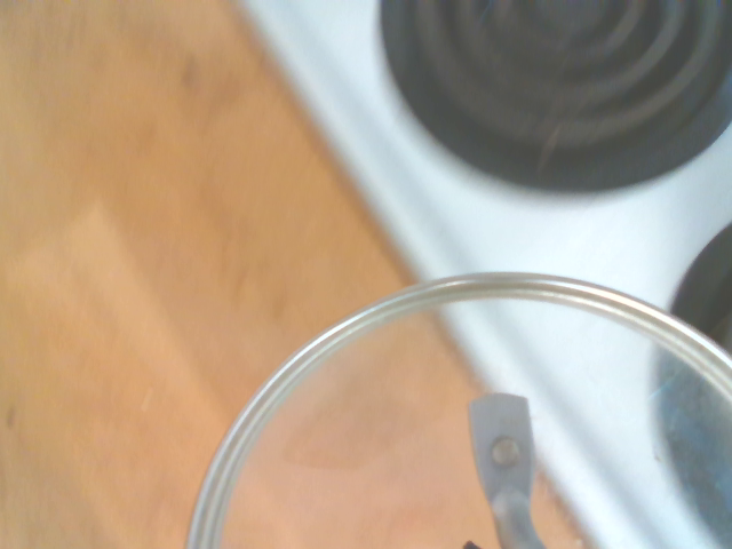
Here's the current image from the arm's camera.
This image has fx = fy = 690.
[request] Estimate the distance from the camera to the surface at (471, 50).
[reply] 34.4 cm
[request] Estimate the distance from the camera to the surface at (270, 239).
[reply] 33.4 cm
[request] what is distance of the surface at (166, 509) to the camera
[reply] 31.2 cm
[request] What depth would a depth sensor at the camera report for the surface at (324, 528)?
[reply] 31.2 cm
